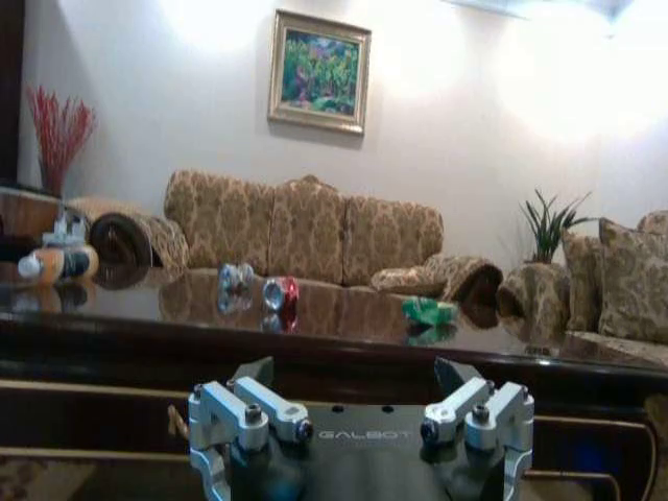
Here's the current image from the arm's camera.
Q: Is the surface at x=328, y=247 less than 1.1m away from where the picture was taken?
Options: No | Yes
A: No
Q: Check whether the distance from the camera to the surface at x=305, y=104 exceeds 4m.
Options: Yes | No
A: No
Q: Which one's further back, the surface at x=214, y=372 or the surface at x=64, y=97?
Options: the surface at x=64, y=97 | the surface at x=214, y=372
A: the surface at x=64, y=97
Q: Distance of the surface at x=595, y=291 from the lens?
Options: 0.72m | 0.33m | 1.58m
A: 1.58m
Q: Depth of the surface at x=306, y=221 from the viewer?
Options: 10.54m | 5.11m | 2.48m
A: 2.48m
Q: please estimate depth for the surface at x=440, y=112
Options: 2.90m | 1.50m
A: 2.90m
Q: How far is it from the surface at x=305, y=104 over to the surface at x=328, y=247?
Options: 0.96m | 0.22m | 0.45m | 0.10m
A: 0.96m
